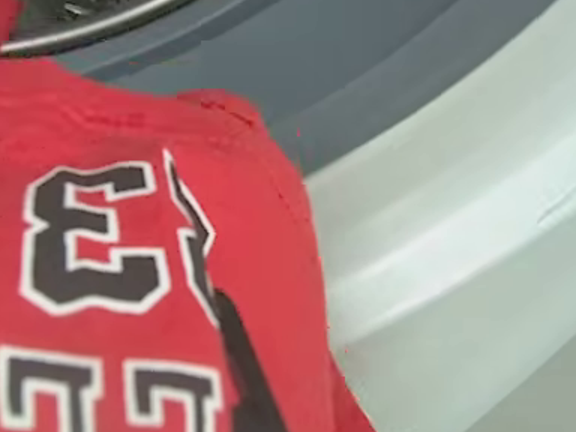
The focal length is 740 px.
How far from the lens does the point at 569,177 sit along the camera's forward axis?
0.247 m

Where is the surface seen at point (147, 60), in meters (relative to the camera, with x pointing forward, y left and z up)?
(0.213, 0.042, 0.046)

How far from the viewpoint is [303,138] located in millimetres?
191

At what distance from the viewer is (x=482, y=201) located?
248mm

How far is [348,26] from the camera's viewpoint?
194 millimetres

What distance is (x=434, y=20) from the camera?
0.597ft

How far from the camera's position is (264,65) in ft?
0.654

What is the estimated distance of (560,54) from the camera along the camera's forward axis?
21.1cm

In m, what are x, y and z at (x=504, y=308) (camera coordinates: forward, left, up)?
(0.317, -0.087, -0.038)

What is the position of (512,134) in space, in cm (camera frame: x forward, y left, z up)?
(23.4, -6.7, 2.5)

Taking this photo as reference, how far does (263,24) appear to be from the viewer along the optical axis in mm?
205

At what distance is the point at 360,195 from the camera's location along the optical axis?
226 millimetres

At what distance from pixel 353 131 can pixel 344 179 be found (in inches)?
0.86
